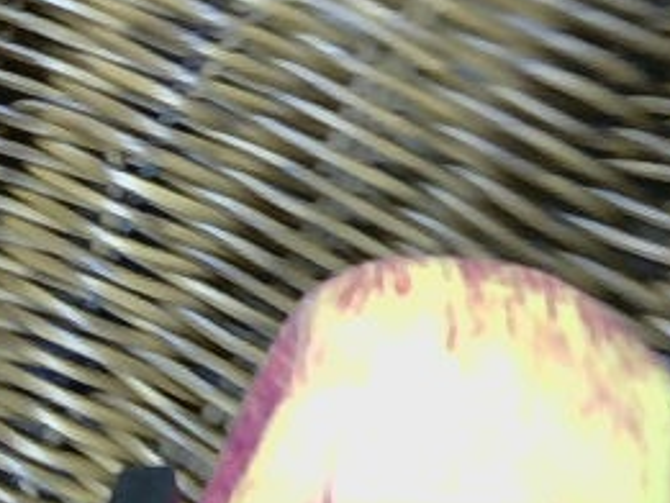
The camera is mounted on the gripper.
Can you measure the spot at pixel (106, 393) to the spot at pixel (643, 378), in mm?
123 millimeters
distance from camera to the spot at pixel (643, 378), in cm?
12.8 centimeters
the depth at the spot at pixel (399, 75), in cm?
20.7 centimeters
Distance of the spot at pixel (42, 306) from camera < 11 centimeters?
nope
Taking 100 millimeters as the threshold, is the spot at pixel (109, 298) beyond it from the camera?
yep
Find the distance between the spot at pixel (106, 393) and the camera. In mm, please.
225 millimeters
